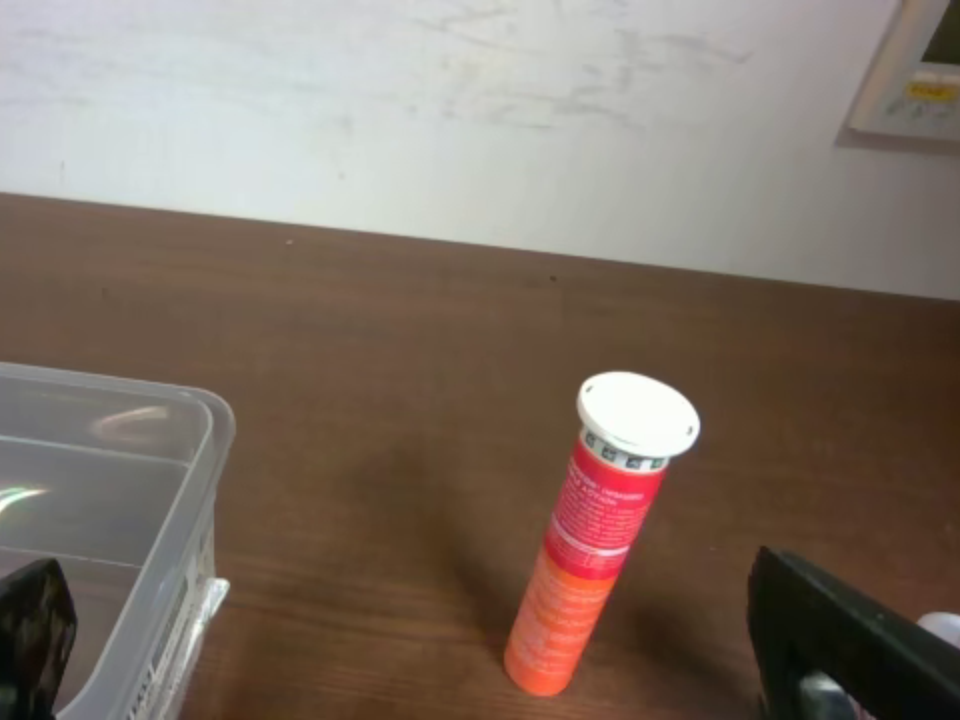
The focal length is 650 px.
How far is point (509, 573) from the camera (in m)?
0.304
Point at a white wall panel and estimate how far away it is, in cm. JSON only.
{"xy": [951, 59], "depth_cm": 50.2}
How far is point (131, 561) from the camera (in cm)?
28.0
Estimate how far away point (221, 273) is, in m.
0.531
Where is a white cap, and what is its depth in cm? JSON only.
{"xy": [639, 413], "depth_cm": 18.6}
